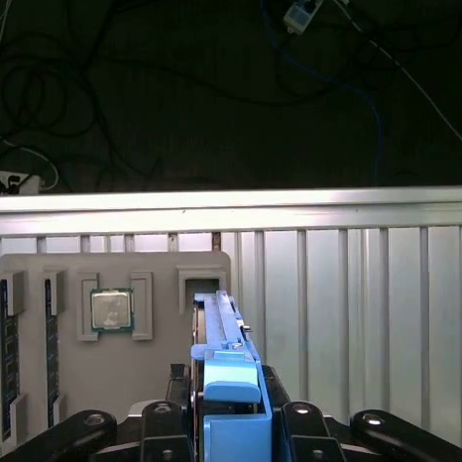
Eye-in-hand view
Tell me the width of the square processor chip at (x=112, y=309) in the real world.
Roughly 3.6cm.

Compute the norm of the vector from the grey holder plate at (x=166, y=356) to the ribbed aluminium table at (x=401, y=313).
That's roughly 22.5cm.

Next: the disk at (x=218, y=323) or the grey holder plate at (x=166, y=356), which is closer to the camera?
The nearer one is the disk.

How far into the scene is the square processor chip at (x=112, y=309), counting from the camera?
Somewhere near 33.7cm.

